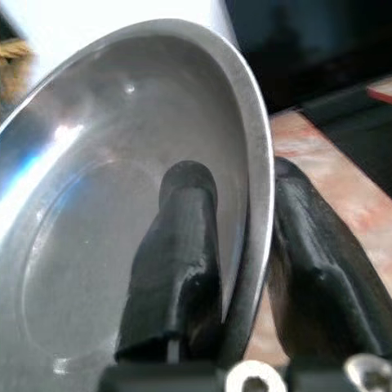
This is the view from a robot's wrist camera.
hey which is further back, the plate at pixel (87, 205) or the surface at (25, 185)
The surface at (25, 185)
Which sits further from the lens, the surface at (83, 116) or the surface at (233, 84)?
The surface at (83, 116)
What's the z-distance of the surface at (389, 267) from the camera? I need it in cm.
25.3cm
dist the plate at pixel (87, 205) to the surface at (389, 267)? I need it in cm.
22.8cm
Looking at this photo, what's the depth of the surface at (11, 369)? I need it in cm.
14.5cm
